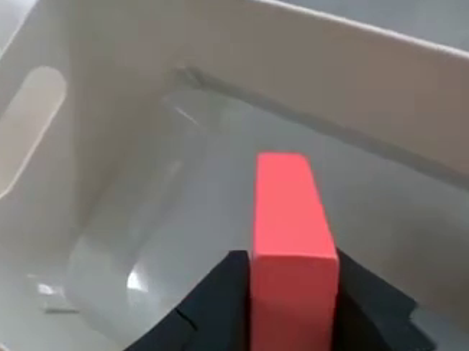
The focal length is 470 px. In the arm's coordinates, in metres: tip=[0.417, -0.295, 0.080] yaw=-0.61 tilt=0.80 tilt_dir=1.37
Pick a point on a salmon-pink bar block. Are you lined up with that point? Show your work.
Salmon-pink bar block: pixel (289, 252)
Where the gripper would land if lowered straight down: (281, 268)
Gap right in the picture ≈ 0.009 m
Gap up in the picture ≈ -0.002 m
Picture right, in the arm's axes = (cos(yaw), sin(yaw)) = (cos(-0.61), sin(-0.61)) = (0.820, -0.573)
Picture up, in the arm's axes = (-sin(yaw), cos(yaw)) = (0.573, 0.820)
Move = gap right · picture right + gap up · picture up = 0.009 · (0.820, -0.573) + (-0.002) · (0.573, 0.820) = (0.006, -0.007) m
Target = tip + move = (0.417, -0.295) + (0.006, -0.007) = (0.423, -0.302) m
Distance to move = √(0.006² + (-0.007)²) = 0.009 m
Lined up (within 0.02 m)? 0.009 < 0.02, so yes
